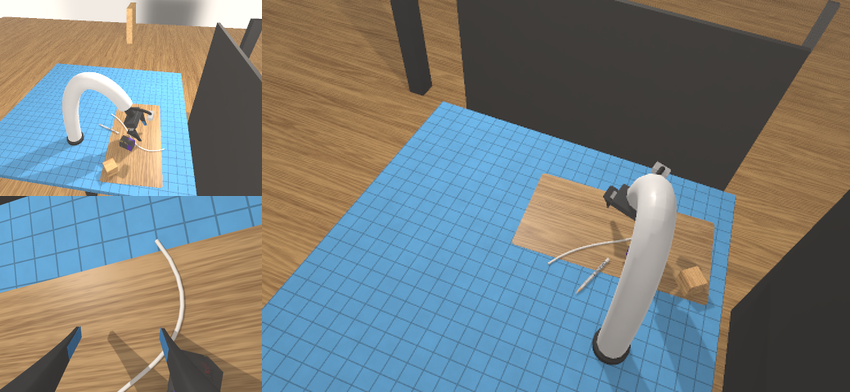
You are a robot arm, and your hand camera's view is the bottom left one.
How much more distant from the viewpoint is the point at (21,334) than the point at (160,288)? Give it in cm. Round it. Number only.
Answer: 4
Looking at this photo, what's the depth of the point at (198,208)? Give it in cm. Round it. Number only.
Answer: 20
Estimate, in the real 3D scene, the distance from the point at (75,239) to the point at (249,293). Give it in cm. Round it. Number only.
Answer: 27
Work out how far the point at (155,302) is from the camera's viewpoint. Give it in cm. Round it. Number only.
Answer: 20
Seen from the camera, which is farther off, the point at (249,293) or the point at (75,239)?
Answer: point at (75,239)
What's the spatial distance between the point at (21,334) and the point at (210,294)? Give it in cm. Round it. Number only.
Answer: 31
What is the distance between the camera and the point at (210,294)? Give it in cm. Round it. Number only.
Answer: 19
